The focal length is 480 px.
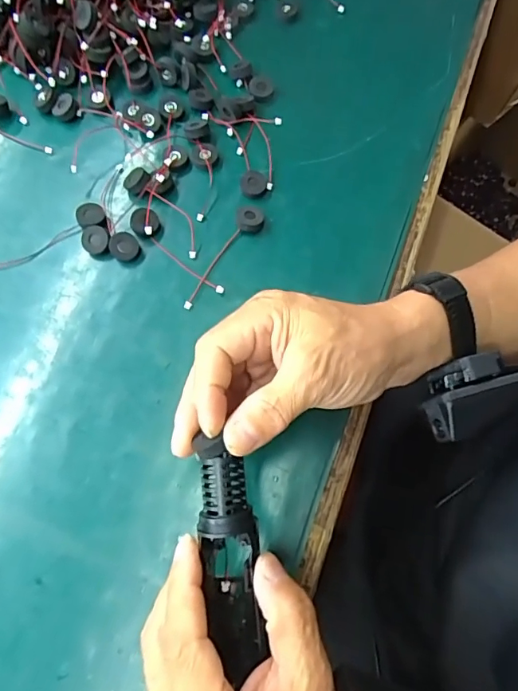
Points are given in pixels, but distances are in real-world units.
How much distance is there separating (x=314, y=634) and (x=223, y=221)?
0.275 metres

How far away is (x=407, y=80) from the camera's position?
1.356 ft

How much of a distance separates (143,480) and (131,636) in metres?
0.087

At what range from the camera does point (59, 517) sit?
0.314 m

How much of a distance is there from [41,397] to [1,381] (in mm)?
31

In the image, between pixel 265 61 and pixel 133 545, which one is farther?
pixel 265 61

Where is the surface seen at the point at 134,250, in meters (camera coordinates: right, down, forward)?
(-0.092, -0.071, 0.357)

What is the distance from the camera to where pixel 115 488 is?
0.319 meters

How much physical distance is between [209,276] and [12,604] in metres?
0.239

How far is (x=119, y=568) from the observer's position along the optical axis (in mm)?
306

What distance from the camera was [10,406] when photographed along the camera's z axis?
13.08 inches

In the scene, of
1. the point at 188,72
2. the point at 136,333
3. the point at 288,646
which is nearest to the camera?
the point at 288,646

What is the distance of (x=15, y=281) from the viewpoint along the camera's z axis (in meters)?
0.357

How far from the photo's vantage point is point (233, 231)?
366 mm

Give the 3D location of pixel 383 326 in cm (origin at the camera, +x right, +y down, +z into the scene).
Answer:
(7.0, -1.1, 26.6)

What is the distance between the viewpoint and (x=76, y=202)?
37.6 cm

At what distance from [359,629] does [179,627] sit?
267mm

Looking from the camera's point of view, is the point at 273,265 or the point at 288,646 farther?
the point at 273,265

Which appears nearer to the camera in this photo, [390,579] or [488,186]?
[390,579]

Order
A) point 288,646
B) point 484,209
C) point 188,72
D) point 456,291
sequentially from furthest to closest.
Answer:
point 484,209 → point 188,72 → point 456,291 → point 288,646

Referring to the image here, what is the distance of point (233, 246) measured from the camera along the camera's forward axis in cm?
36.3

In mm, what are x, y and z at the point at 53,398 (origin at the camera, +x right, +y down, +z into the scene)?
(-138, 35, 333)

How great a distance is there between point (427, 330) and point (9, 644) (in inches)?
11.97
